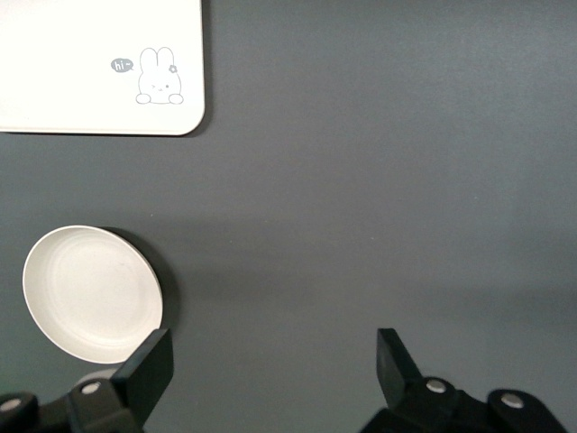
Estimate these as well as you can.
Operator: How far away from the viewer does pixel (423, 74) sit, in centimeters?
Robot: 37.3 cm.
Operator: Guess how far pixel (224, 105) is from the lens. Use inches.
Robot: 16.0 in.
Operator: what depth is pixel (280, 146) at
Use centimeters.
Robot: 41.0 cm.
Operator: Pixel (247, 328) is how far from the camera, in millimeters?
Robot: 474 mm.
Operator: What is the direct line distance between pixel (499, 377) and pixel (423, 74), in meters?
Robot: 0.389 m.
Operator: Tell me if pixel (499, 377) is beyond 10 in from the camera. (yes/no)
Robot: Yes.
